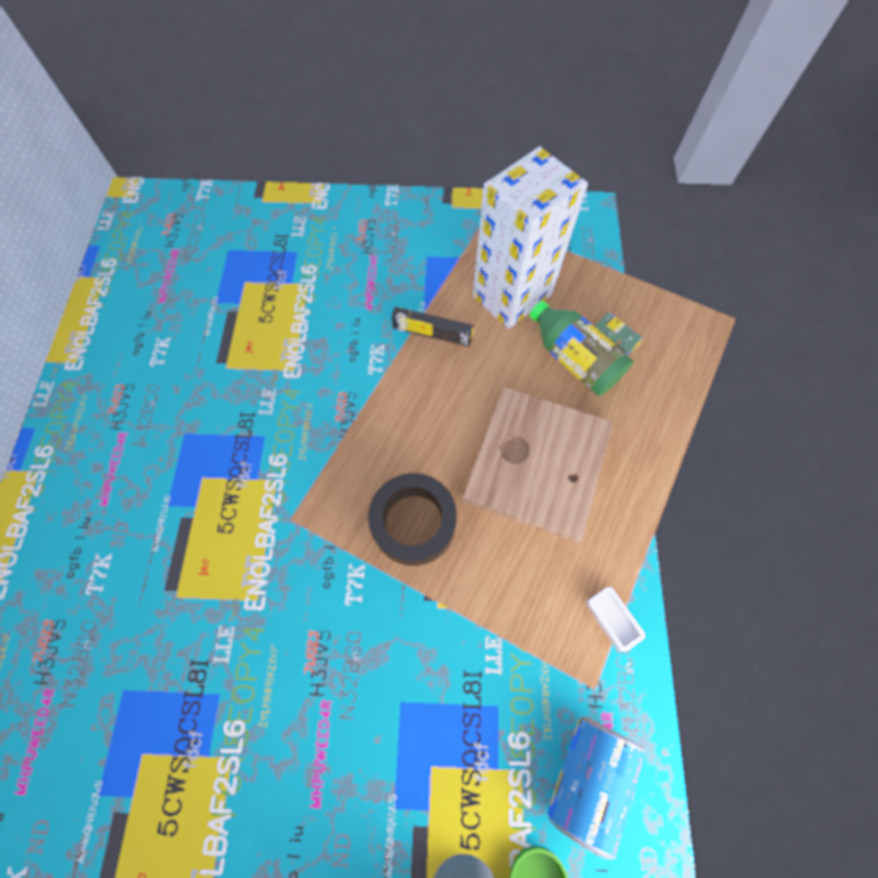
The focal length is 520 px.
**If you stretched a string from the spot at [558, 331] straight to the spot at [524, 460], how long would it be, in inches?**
7.5

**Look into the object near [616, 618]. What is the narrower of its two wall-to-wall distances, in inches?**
1.1

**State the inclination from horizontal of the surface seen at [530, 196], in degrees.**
0

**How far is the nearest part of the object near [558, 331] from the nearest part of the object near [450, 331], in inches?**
3.4

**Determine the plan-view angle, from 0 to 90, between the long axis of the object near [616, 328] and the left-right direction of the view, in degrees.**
44

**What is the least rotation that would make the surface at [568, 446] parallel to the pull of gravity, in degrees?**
90

